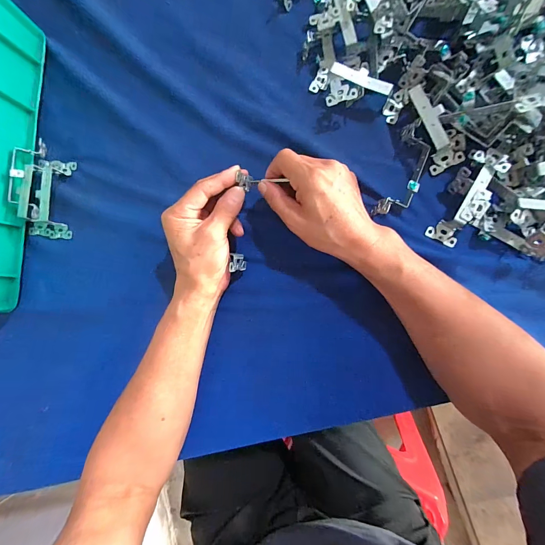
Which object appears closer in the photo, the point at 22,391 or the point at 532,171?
the point at 532,171

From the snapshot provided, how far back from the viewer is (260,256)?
0.354 meters

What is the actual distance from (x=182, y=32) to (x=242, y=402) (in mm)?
489

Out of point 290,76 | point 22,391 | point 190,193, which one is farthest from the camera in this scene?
point 22,391

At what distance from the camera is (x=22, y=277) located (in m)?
0.405

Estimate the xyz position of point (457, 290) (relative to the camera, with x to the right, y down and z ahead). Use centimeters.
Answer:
(17.2, 1.7, 27.4)

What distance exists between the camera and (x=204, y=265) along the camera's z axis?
296 mm

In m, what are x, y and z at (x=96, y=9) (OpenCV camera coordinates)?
(-0.244, -0.363, 0.406)

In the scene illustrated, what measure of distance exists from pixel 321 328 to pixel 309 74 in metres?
0.306

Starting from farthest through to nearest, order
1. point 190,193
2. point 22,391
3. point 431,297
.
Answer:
1. point 22,391
2. point 190,193
3. point 431,297

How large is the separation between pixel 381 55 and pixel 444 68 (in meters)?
0.073

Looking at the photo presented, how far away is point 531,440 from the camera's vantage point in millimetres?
241

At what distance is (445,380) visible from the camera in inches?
11.38

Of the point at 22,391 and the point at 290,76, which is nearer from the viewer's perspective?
the point at 290,76

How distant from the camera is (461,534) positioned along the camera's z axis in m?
0.843

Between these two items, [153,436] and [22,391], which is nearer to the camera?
[153,436]

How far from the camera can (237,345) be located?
36.3 cm

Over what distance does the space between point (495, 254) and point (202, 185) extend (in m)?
0.317

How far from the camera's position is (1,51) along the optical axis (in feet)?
1.184

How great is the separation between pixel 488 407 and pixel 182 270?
311 millimetres

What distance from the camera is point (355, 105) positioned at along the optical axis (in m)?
0.341

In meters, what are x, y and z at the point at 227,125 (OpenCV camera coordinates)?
(-0.058, -0.187, 0.374)

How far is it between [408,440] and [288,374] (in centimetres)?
47.6
